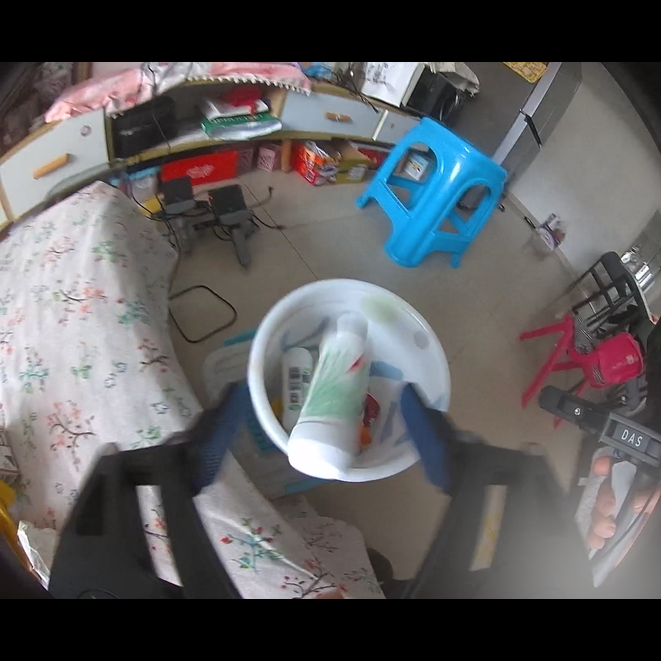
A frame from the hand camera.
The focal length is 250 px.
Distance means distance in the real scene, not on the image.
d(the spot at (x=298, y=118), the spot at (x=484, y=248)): 113.4 cm
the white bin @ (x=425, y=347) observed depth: 25.2 cm
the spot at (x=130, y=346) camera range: 15.4 cm
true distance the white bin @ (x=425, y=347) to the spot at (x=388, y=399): 10.3 cm
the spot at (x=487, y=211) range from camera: 71.6 cm
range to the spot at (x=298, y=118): 67.3 cm
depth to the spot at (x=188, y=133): 55.0 cm
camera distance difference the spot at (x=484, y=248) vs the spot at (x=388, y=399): 83.7 cm
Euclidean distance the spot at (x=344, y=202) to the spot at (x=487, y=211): 55.4 cm
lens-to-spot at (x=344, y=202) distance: 92.1 cm
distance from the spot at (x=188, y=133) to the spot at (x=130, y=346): 77.5 cm
